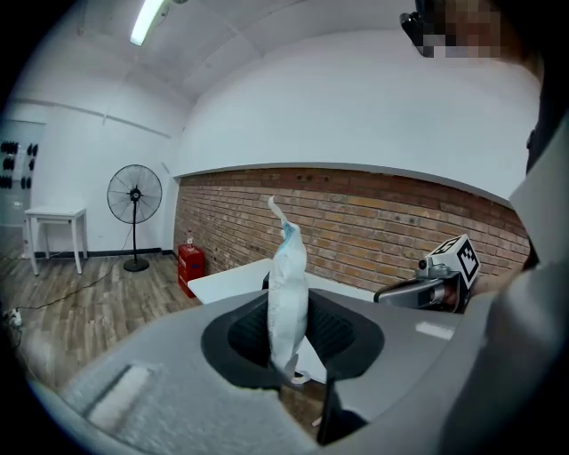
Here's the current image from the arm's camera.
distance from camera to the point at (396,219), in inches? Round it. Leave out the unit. 25
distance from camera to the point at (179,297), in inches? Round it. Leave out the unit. 47
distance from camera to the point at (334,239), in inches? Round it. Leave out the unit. 31
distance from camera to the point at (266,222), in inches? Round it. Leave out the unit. 41
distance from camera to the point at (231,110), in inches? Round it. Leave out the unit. 45
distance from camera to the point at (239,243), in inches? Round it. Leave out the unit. 46
